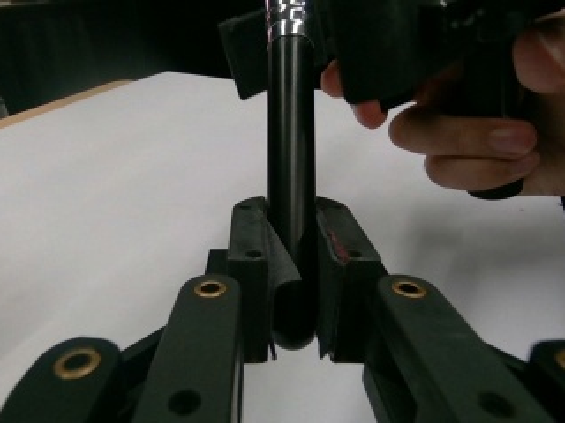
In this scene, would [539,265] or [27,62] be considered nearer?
[539,265]

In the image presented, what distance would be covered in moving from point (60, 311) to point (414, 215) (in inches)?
8.54

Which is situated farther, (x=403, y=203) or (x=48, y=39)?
(x=48, y=39)

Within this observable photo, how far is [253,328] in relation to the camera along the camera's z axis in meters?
0.07

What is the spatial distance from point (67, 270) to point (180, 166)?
13.4 cm

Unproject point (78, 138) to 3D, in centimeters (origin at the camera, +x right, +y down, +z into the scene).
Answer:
(-20.2, -7.3, 36.2)

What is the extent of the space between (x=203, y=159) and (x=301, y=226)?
25.8 centimetres

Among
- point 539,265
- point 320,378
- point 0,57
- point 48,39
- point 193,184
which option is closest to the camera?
point 320,378

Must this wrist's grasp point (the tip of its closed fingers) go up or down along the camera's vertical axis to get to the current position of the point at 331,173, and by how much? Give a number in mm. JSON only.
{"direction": "up", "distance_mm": 37}

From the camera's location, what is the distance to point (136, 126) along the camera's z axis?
0.39 meters

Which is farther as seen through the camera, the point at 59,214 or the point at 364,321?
the point at 59,214

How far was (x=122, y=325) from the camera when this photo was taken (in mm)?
174

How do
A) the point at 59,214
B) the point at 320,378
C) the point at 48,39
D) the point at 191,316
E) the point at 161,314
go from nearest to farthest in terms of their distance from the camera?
the point at 191,316 → the point at 320,378 → the point at 161,314 → the point at 59,214 → the point at 48,39

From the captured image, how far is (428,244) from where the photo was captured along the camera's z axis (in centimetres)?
23.6

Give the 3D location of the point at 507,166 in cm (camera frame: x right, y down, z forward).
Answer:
(9.8, -2.0, 17.7)

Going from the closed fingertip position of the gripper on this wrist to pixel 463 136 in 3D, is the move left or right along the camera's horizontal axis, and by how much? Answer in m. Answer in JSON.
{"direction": "right", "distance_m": 0.077}

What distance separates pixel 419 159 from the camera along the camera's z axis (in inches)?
13.11

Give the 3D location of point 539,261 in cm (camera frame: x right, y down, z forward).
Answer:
(14.4, 2.8, 22.8)

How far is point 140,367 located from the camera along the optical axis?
6.1cm

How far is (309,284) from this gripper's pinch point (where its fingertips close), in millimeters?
32

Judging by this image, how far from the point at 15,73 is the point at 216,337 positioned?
6.150ft

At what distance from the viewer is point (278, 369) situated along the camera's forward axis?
0.524ft

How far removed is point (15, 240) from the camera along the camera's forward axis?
223 mm

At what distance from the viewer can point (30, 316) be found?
0.17 metres

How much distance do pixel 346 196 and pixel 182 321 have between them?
8.98 inches

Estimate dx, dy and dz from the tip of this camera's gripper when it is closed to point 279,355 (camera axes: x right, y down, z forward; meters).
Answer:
(-0.001, 0.055, 0.053)

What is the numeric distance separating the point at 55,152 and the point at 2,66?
1510 mm
